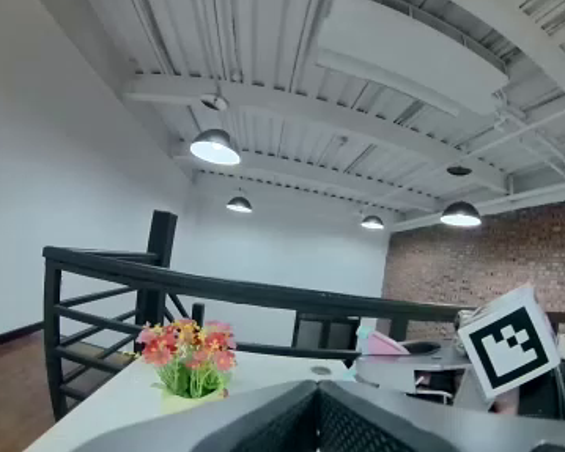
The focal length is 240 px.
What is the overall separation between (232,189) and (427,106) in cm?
414.4

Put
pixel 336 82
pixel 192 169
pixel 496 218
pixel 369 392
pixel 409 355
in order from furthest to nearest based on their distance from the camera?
1. pixel 192 169
2. pixel 496 218
3. pixel 336 82
4. pixel 409 355
5. pixel 369 392

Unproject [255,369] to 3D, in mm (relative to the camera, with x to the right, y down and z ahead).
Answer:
(-91, 425, 637)

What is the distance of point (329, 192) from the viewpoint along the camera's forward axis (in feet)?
17.567

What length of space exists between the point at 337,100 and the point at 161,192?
123.28 inches

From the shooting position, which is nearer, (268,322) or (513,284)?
(513,284)

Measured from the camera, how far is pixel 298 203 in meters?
5.398

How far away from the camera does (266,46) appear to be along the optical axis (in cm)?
204.6

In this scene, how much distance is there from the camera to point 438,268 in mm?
4109

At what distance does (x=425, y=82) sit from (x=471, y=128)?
1243 mm

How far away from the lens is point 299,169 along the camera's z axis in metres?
4.338

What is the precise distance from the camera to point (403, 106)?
94.16 inches

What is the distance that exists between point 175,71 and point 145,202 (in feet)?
6.416

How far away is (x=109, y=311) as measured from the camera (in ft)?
8.862

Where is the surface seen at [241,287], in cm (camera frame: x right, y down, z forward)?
(-14.6, 21.1, 81.1)

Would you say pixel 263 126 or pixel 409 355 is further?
pixel 263 126

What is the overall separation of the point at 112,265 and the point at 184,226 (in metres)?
4.560

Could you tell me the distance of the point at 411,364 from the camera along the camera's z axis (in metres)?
0.178

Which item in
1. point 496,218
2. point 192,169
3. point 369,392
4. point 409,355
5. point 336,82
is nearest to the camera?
point 369,392

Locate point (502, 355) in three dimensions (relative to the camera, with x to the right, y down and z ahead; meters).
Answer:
(0.160, 0.091, 0.113)

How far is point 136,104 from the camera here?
2.813 metres

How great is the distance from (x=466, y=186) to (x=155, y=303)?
4887 mm

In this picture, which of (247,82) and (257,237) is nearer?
(247,82)
